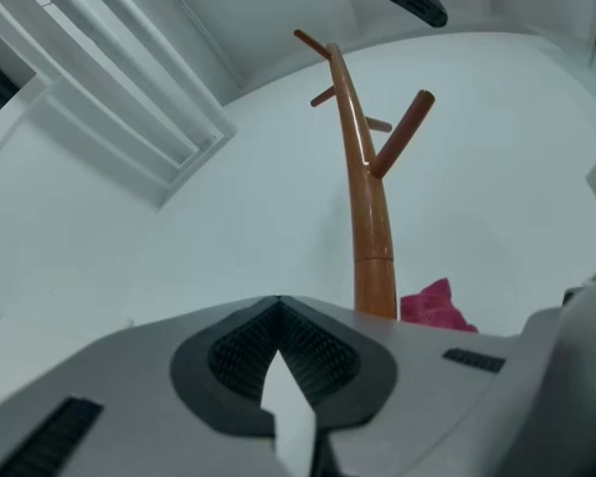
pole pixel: x=374, y=251
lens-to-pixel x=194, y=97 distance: 25 inches
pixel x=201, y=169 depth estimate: 35 inches
